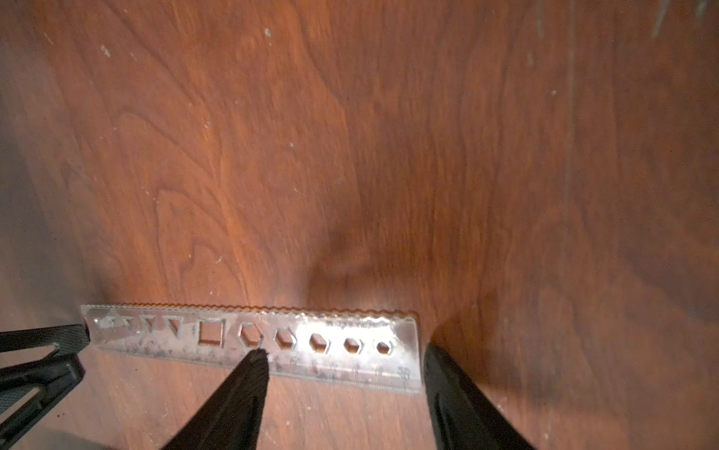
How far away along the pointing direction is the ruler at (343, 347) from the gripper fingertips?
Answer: 1.1 centimetres.
